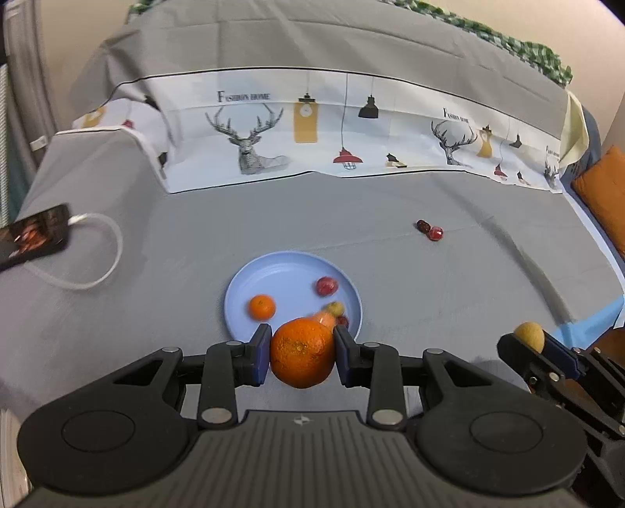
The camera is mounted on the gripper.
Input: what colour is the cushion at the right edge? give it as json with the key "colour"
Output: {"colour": "orange"}
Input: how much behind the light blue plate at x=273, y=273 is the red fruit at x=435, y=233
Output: 4.0 inches
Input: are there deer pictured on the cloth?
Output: yes, there are
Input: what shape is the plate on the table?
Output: round, like a circle
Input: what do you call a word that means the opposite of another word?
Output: it's called an antonym.
